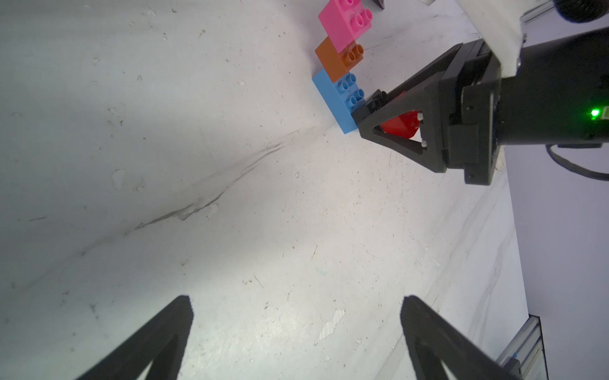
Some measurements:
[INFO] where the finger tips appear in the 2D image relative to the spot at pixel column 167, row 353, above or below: above
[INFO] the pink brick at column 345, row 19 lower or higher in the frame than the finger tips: higher
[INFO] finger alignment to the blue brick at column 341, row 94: right by 4 cm, then up by 7 cm
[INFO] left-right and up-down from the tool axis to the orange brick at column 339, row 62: right by 3 cm, then up by 9 cm
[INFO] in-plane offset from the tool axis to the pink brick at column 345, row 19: right by 4 cm, then up by 12 cm
